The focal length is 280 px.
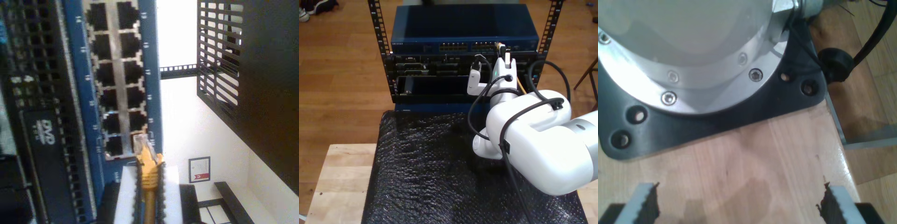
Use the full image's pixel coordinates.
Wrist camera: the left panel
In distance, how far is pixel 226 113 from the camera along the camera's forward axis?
0.457m

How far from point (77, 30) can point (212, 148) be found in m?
3.906

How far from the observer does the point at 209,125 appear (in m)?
3.730

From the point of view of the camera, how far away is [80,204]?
15.9 cm

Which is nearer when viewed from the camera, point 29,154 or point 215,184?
point 29,154

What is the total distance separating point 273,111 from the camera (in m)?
0.323

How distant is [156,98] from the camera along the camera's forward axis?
0.156 meters

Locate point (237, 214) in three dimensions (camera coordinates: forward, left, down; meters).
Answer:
(3.815, -1.119, 1.378)

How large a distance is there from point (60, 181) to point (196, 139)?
3695 mm

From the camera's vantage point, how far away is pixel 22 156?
142 mm

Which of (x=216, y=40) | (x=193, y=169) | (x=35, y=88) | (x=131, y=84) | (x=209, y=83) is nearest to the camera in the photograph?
(x=35, y=88)

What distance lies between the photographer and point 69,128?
14.2cm

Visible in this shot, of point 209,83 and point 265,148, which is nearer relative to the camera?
point 265,148

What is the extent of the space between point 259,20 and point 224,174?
13.542ft

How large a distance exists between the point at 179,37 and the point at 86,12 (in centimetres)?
245.4

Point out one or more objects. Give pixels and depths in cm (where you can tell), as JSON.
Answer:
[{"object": "switch", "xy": [117, 79], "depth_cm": 14.8}, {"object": "clear plug", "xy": [142, 141]}, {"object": "yellow-orange cable", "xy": [148, 182]}]

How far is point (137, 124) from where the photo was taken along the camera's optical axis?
161mm

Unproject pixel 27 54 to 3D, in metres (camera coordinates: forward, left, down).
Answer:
(0.126, 0.055, -0.025)
